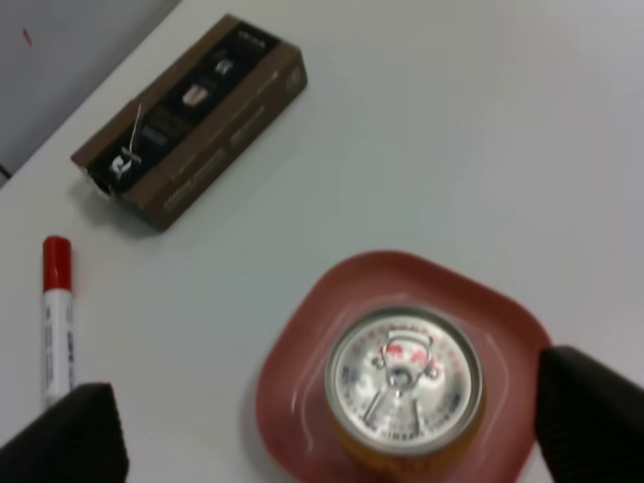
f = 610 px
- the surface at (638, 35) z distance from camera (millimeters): 480
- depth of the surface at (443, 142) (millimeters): 440
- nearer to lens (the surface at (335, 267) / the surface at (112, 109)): surface at (335, 267)
